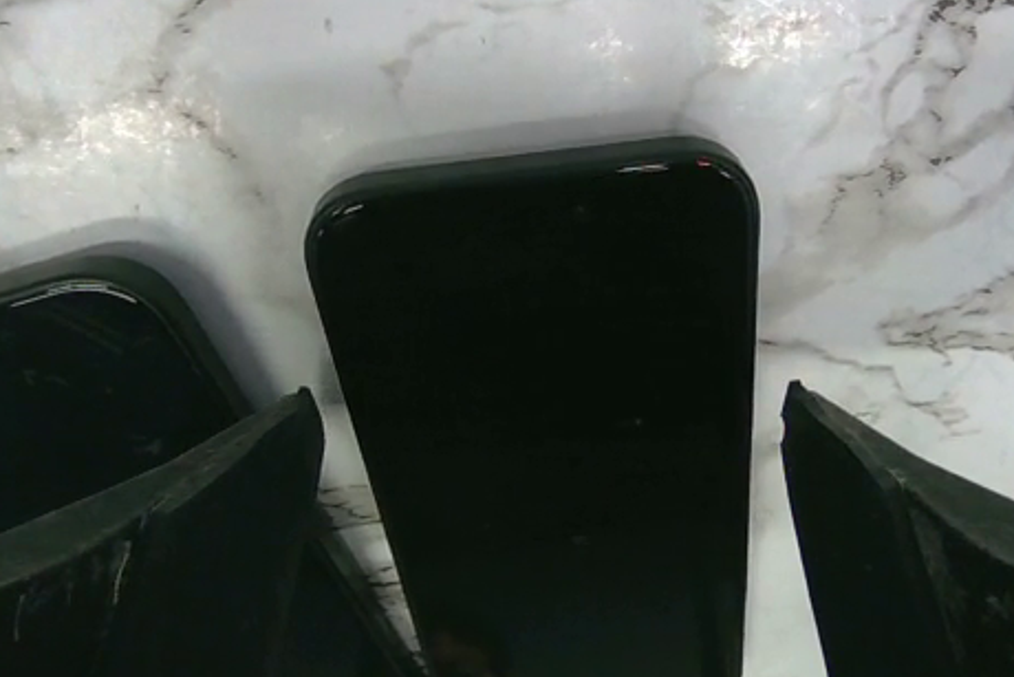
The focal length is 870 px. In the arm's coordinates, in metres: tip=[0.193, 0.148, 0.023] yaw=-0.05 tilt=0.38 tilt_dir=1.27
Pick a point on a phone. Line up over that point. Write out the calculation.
Phone: pixel (534, 428)
Where the gripper would land: (547, 397)
Offset right in the picture ≈ -0.003 m
Offset up in the picture ≈ -0.007 m
Picture right, in the arm's axes = (cos(yaw), sin(yaw)) = (cos(-0.05), sin(-0.05)) = (0.999, -0.050)
Picture up, in the arm's axes = (-sin(yaw), cos(yaw)) = (0.050, 0.999)
Move = offset right × picture right + offset up × picture up = -0.003 × (0.999, -0.050) + (-0.007) × (0.050, 0.999) = (-0.003, -0.007) m
New position = tip + move = (0.193, 0.148) + (-0.003, -0.007) = (0.190, 0.141) m
Distance to move = √((-0.003)² + (-0.007)²) = 0.008 m
Lined up before the move (within 0.02 m)? 0.008 < 0.02, so yes
